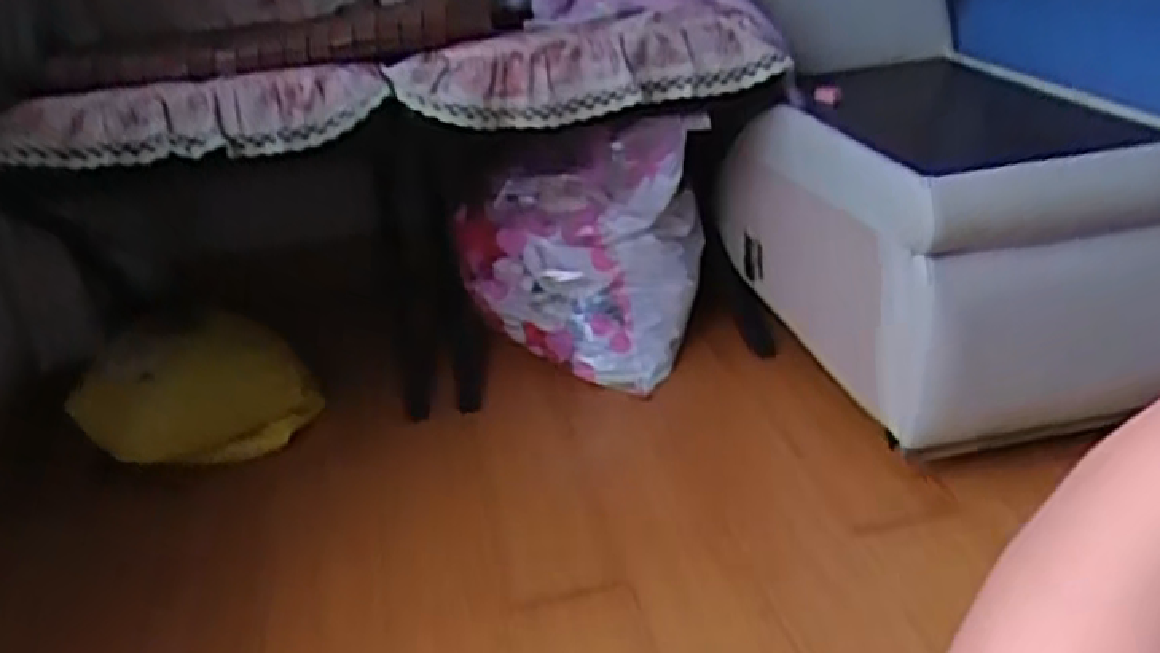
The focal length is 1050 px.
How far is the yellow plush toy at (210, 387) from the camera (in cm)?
136.7
